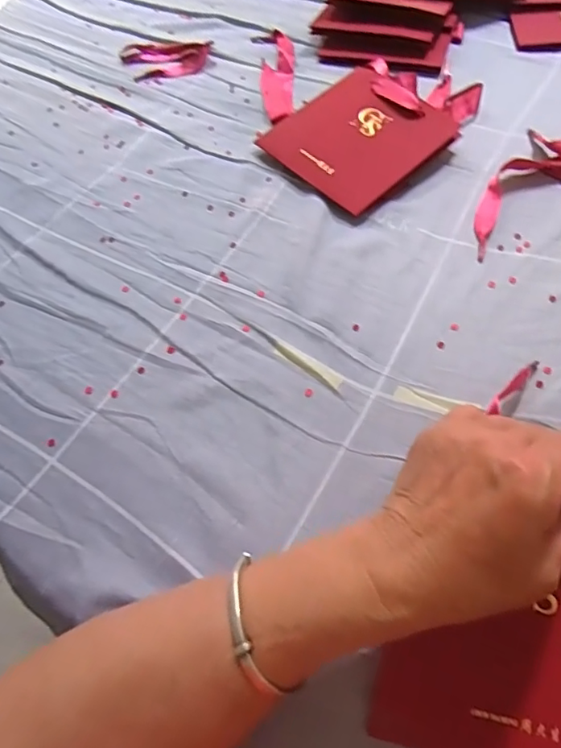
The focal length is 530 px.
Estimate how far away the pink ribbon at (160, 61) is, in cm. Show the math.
Edge pixels: (119, 58), (211, 49)
Actual size ≈ 10.4 cm
Apparent size = √((211 - 119)² + (58 - 49)²) = 92 px
Distance from the camera = focal length × actual size / apparent size = 530 × 10.4 / 92 = 59.9 cm
